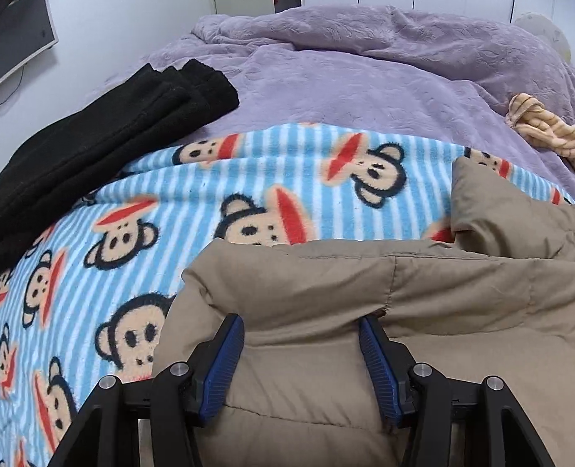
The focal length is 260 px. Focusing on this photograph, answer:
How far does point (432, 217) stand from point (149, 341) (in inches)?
8.94

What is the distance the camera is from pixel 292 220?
187 millimetres

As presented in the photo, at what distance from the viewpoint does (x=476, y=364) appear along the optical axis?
8.7 cm

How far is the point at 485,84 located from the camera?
15.04 inches

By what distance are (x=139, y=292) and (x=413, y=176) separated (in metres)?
0.244

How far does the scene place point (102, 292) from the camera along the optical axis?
0.509 feet

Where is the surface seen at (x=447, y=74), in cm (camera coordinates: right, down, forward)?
(36.4, -38.5, 42.8)

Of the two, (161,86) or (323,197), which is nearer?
(323,197)

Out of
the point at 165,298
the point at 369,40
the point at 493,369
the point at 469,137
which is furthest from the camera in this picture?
the point at 369,40

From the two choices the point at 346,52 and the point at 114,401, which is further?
the point at 346,52

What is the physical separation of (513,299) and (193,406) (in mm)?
153

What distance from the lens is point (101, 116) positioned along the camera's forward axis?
0.283m

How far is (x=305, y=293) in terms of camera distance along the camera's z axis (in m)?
0.111

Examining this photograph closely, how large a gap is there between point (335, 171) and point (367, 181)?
0.094ft

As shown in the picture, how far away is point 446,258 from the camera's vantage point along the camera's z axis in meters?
0.104

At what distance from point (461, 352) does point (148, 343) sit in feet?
0.587

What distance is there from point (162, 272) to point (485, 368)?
0.208 metres

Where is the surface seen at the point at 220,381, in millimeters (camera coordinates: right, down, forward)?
(-24, 52, 77)

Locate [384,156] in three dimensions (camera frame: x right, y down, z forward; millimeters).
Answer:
(91, -75, 224)

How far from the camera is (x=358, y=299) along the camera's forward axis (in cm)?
10.9

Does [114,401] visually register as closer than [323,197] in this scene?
Yes

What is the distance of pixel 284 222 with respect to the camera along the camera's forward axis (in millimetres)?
187

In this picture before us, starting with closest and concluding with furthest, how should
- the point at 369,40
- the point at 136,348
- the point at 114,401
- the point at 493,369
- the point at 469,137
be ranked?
1. the point at 114,401
2. the point at 493,369
3. the point at 136,348
4. the point at 469,137
5. the point at 369,40
